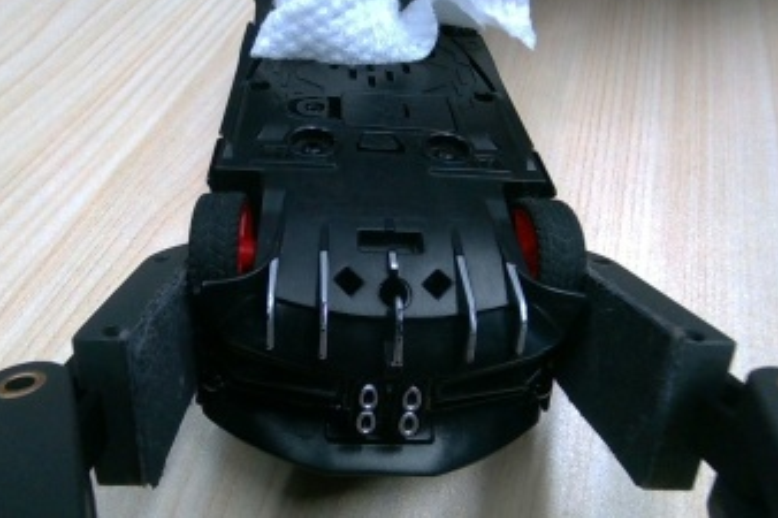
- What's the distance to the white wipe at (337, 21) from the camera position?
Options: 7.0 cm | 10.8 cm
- 10.8 cm
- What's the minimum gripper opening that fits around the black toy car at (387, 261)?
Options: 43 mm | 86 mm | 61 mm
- 61 mm
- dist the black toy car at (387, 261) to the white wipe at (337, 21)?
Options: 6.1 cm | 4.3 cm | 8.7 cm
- 6.1 cm
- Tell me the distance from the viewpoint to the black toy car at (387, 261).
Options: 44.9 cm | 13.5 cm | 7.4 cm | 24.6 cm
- 7.4 cm
